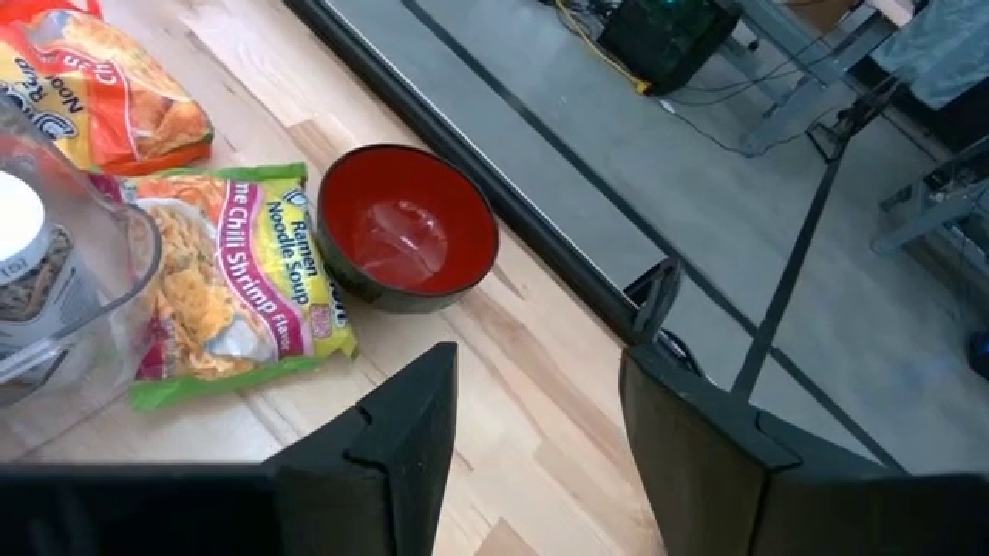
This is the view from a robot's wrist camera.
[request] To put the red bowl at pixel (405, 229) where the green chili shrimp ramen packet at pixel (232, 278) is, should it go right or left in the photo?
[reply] left
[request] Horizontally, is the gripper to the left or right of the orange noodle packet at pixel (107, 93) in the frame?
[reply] right
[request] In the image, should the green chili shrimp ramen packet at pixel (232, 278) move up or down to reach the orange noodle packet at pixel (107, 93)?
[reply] up
